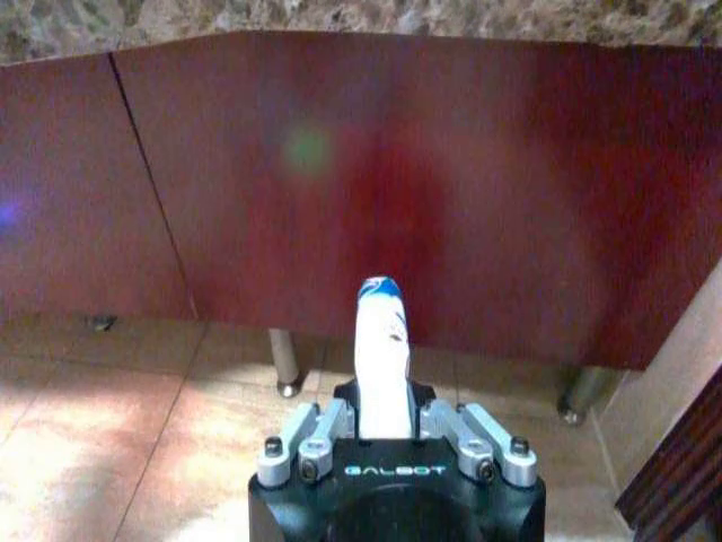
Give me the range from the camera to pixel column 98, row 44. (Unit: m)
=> around 0.319 m
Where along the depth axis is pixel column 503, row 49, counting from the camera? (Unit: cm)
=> around 37.8 cm
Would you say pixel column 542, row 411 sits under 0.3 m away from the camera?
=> nope
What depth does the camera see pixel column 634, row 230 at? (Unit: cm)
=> around 46.7 cm
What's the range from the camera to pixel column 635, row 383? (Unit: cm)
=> around 62.8 cm
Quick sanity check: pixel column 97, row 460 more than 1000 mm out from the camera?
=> nope
